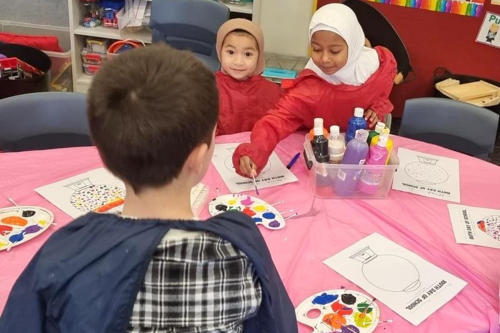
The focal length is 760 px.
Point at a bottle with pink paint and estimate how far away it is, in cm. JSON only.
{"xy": [374, 173], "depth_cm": 210.0}
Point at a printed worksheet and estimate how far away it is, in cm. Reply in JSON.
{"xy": [397, 277], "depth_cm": 184.8}
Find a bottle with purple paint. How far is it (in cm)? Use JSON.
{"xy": [352, 158], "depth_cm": 209.3}
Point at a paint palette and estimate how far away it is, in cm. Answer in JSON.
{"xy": [248, 208], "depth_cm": 203.7}
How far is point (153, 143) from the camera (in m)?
1.372
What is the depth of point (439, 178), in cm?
224.4
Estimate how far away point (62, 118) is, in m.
2.363
